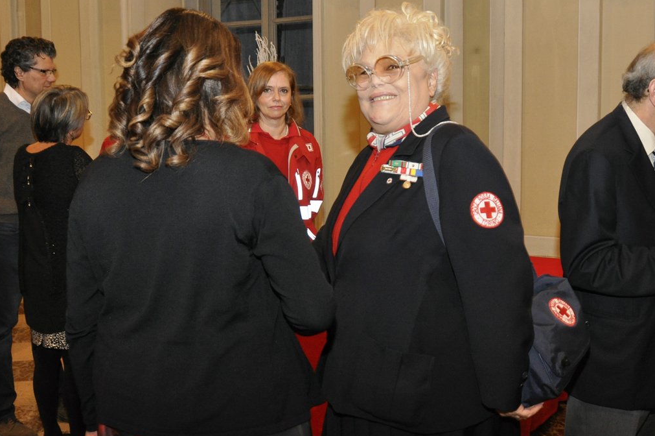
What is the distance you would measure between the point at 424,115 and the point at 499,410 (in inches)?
29.5

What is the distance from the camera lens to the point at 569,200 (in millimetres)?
2143

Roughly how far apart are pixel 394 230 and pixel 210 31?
23.8 inches

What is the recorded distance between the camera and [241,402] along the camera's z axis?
64.8 inches

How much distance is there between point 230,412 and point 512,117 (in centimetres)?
375

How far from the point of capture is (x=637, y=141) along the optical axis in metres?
2.14

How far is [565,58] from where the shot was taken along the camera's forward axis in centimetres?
466

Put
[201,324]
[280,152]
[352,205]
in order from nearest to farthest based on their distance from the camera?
[201,324]
[352,205]
[280,152]

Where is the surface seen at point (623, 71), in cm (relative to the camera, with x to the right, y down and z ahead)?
(182, -90, 448)

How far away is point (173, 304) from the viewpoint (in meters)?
1.59

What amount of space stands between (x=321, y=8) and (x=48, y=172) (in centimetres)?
299

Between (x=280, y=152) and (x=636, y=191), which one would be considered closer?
(x=636, y=191)

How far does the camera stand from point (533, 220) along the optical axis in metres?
4.94

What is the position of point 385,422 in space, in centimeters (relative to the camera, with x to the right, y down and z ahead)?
(14, 50, 180)

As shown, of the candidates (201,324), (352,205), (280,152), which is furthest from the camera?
(280,152)

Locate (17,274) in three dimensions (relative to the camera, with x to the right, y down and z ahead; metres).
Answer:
(-1.52, 0.28, 3.85)

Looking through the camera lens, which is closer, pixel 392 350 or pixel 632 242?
pixel 392 350

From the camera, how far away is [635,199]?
2110mm

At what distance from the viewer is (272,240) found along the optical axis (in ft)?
5.19

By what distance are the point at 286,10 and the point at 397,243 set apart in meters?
5.13

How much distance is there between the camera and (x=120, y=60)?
5.40ft

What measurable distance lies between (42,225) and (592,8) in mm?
3347
